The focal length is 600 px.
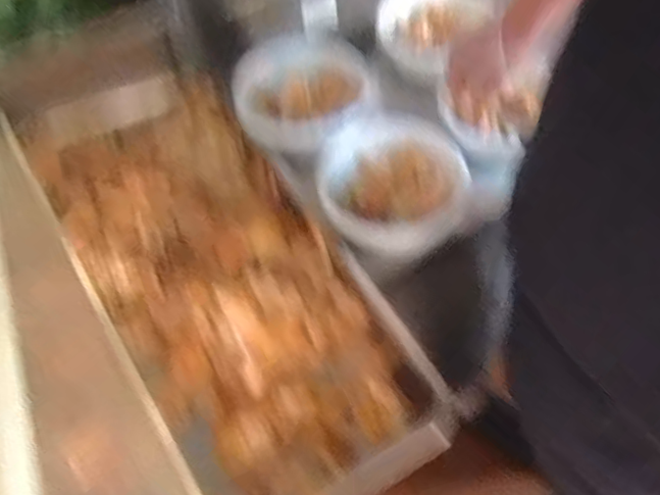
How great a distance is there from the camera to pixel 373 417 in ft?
1.837

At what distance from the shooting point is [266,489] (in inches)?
20.59

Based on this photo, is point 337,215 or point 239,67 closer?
point 337,215

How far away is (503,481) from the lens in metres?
1.323

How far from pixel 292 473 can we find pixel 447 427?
146mm

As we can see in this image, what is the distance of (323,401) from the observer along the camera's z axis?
1.907 ft

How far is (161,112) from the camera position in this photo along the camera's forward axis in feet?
2.866

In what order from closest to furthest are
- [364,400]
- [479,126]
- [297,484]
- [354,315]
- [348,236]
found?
[297,484] → [364,400] → [354,315] → [348,236] → [479,126]

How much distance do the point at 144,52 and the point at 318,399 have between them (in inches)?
20.59

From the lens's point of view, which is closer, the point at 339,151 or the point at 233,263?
the point at 233,263

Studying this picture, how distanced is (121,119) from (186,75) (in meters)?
0.105

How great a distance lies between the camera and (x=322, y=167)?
2.403ft

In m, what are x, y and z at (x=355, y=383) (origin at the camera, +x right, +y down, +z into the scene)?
(0.027, 0.137, 0.592)

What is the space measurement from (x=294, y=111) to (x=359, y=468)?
1.678ft

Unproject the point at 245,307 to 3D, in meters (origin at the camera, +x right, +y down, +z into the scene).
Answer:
(-0.082, 0.064, 0.630)

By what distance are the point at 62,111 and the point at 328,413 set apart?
1.664ft

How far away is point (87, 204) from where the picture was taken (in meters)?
0.736

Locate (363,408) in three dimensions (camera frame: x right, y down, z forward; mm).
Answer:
(33, 158, 571)

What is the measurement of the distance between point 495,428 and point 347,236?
0.886 m

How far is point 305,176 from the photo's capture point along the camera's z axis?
80.1 centimetres

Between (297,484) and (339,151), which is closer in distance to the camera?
(297,484)

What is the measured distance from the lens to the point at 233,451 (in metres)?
0.552

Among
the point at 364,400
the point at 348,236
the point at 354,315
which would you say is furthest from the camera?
the point at 348,236
